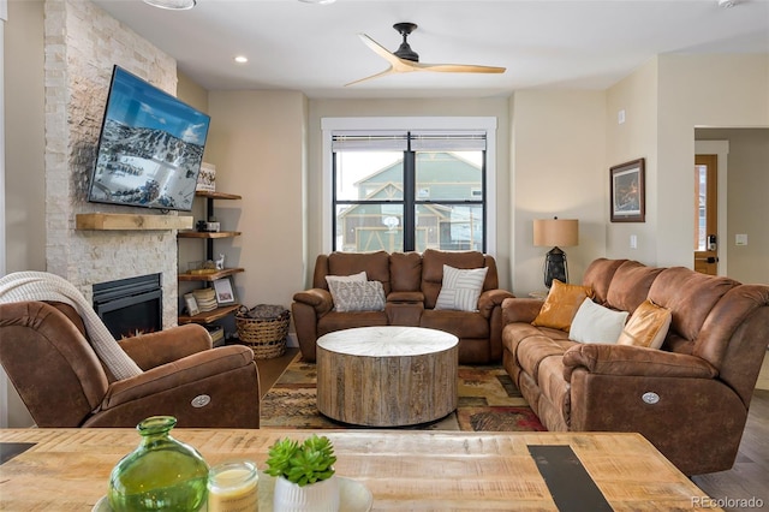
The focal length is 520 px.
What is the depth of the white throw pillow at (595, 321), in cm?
336.3
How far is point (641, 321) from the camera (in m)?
2.83
